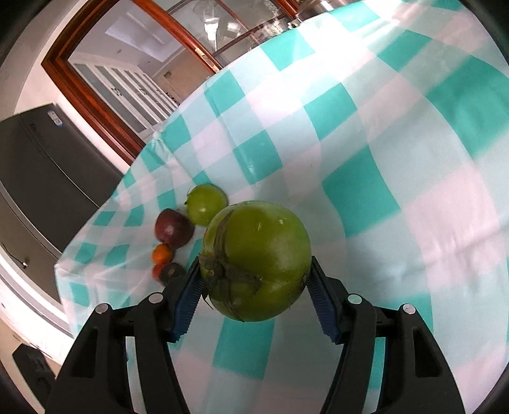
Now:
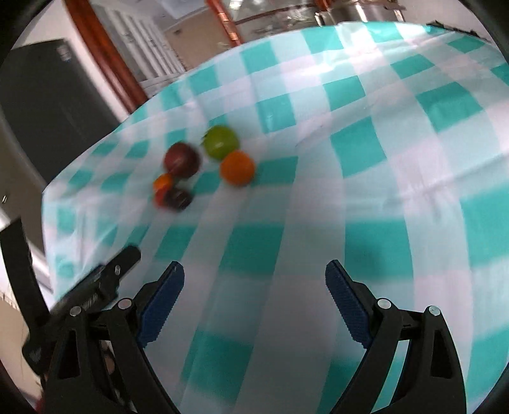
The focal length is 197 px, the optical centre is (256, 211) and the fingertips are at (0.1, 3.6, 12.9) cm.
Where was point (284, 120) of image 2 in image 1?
[269, 164]
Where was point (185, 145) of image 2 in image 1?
[173, 211]
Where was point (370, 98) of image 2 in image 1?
[364, 114]
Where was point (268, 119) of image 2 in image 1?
[251, 166]
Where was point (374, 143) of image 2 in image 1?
[379, 185]
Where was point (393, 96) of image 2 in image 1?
[395, 104]
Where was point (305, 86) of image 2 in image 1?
[282, 115]
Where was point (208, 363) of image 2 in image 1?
out of view
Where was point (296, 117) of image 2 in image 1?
[281, 158]
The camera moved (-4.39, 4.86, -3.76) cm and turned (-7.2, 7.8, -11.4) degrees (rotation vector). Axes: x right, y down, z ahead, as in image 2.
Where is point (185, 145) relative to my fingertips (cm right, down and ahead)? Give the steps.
Same point in image 1: (173, 211)
Lens distortion: small
Corrected for the turn = (173, 211) rotated by (7.2, -7.8, 11.4) degrees = (142, 165)
Disparity in x = 142 − 185 = -43 px
Pixels from centre = 142 − 256 = -114 px
Depth = (focal length × move right − pixels from centre × move ahead) ÷ disparity = (197 × (-4.39) − (-114) × (-3.76)) ÷ (-43) = (-864.83 − 428.64) ÷ (-43) = -1293.47 ÷ (-43) = 30.1 cm
Right of the camera ≈ -11.7 cm
Down from the camera ≈ -11.1 cm
From the fingertips = (right, down, depth) − fingertips = (-11.7, -11.1, 30.1) − (0.1, 3.6, 12.9) = (-11.8, -14.7, 17.2) cm
Between the fingers? no
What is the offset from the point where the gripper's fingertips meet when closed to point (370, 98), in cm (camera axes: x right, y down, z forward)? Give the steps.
Same point in image 1: (364, 114)
Lens distortion: too large to triangulate
Depth by eye ≈ 17.6 cm
Right of the camera ≈ 13.6 cm
Down from the camera ≈ -13.4 cm
From the fingertips = (right, down, depth) − fingertips = (13.6, -13.4, 17.6) − (0.1, 3.6, 12.9) = (13.5, -17.0, 4.7) cm
Between the fingers? no
